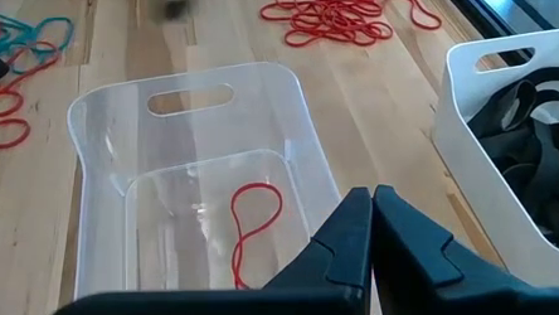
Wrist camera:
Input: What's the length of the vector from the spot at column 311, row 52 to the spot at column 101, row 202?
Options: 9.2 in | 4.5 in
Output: 9.2 in
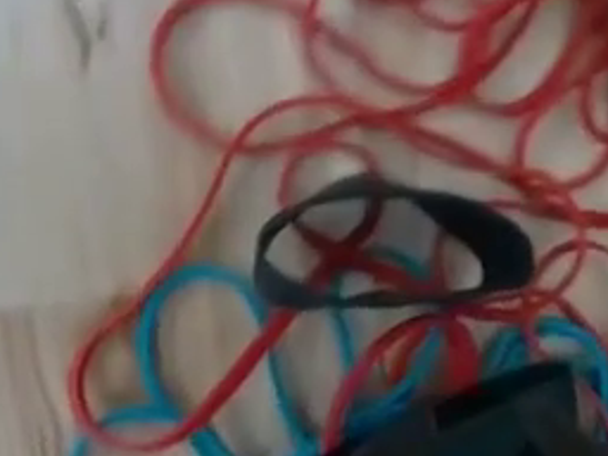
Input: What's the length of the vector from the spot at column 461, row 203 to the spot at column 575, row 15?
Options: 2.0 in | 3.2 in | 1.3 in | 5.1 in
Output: 2.0 in
